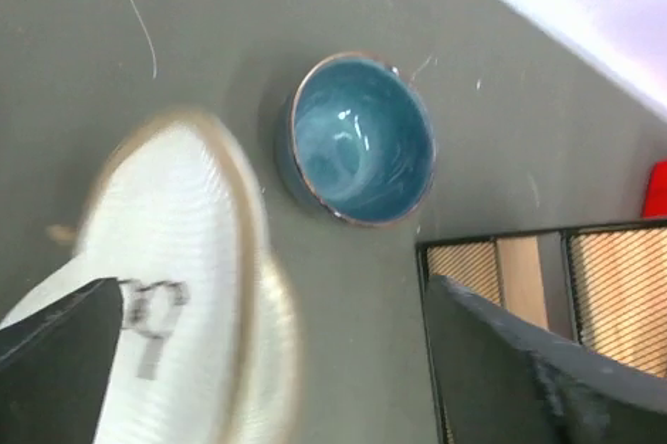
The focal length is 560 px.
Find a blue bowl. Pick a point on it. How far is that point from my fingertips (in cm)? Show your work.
Where the fingertips would meet: at (270, 290), depth ≈ 14.9 cm
Blue bowl: at (355, 148), depth ≈ 50.3 cm
Ahead = object depth − fingertip depth = 50.3 − 14.9 = 35.4 cm
Right of the fingertips ≈ 7.9 cm
Down from the fingertips ≈ -8.4 cm
Total distance = √(ahead² + right² + down²) = √(35.4² + 7.9² + (-8.4)²) = 37.2 cm
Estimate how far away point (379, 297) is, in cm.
50.6
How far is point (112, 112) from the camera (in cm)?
41.6
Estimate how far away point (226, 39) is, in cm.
46.6
